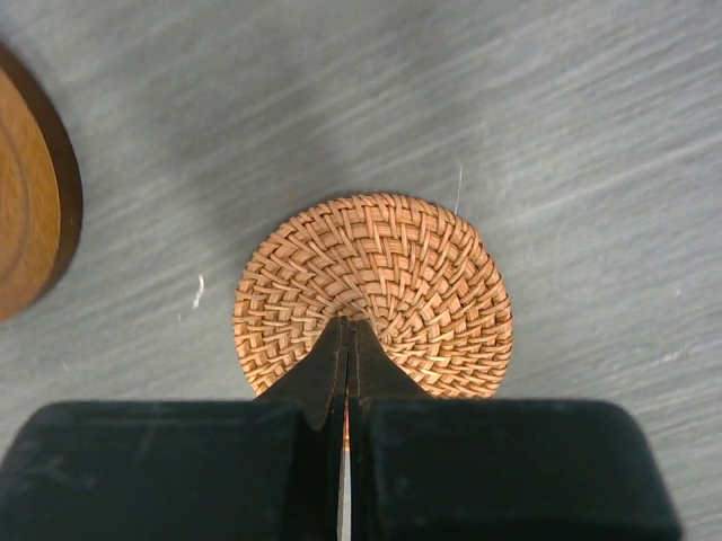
1. From the camera, how far is the spot at <283, 257>?
5.7 inches.
2. Distance, the spot at <89, 310> to the spot at <60, 117>?
2.6 inches.
3. Which is more close to camera, the spot at <641, 345> or the spot at <60, 117>?
The spot at <60, 117>.
4. I want to know how far the spot at <687, 35> is from the camera.
4.9 inches.
